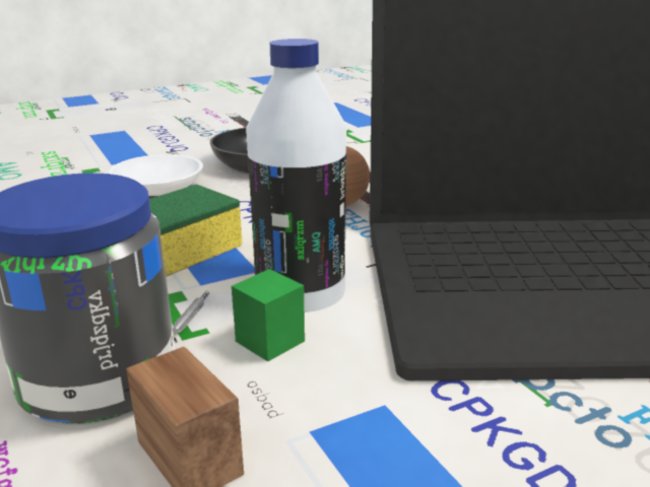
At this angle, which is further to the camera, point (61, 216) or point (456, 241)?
point (456, 241)

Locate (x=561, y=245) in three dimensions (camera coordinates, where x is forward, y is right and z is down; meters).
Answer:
(0.509, 0.180, 0.001)

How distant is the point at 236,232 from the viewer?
531mm

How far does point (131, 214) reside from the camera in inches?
12.53

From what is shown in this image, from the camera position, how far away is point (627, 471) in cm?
31.3

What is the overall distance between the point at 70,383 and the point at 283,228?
0.519 ft

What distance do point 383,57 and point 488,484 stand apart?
32.7 centimetres

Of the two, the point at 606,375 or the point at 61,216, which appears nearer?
the point at 61,216

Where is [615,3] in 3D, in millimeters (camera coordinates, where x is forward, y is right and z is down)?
(499, 218, -180)

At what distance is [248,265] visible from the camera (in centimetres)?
51.0

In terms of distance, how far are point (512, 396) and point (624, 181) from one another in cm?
26.5

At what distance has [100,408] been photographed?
33.6 centimetres

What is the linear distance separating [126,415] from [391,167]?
289 millimetres

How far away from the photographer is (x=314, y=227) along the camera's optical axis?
421 mm

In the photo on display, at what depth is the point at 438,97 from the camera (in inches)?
20.44

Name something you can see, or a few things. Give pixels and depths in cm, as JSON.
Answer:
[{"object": "laptop", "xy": [559, 188], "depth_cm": 54.5}, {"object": "block", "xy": [268, 314], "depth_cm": 38.2}, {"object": "jar", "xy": [75, 291], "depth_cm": 30.7}]

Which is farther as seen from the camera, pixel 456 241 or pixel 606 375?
pixel 456 241

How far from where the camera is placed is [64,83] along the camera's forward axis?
104.8cm
